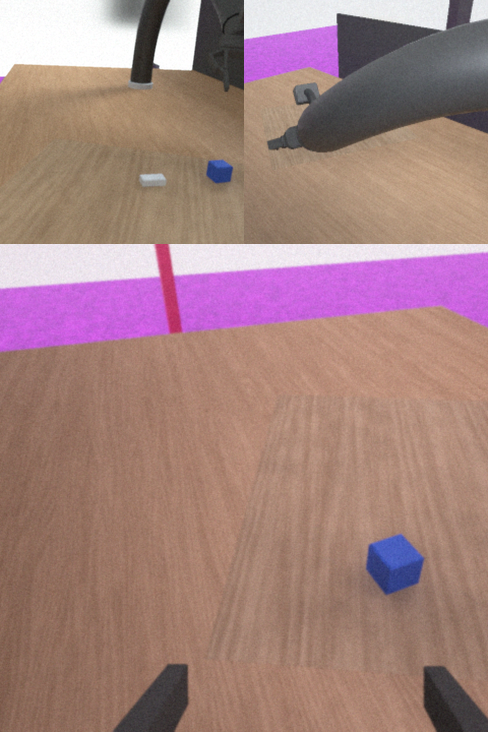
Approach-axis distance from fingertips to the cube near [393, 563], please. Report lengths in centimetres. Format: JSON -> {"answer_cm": 16.4}
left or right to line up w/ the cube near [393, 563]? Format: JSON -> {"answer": "right"}
